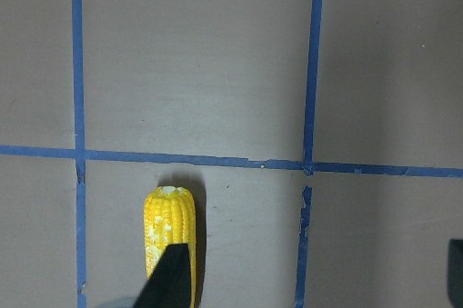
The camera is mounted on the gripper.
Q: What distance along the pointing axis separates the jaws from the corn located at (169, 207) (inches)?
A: 9.2 in more.
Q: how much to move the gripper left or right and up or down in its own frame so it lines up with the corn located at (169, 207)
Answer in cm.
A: It's 12.1 cm to the left and 7.1 cm down.
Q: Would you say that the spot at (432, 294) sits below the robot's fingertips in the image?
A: Yes.
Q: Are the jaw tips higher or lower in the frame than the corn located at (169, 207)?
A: In the frame, the jaw tips appear lower than the corn located at (169, 207).
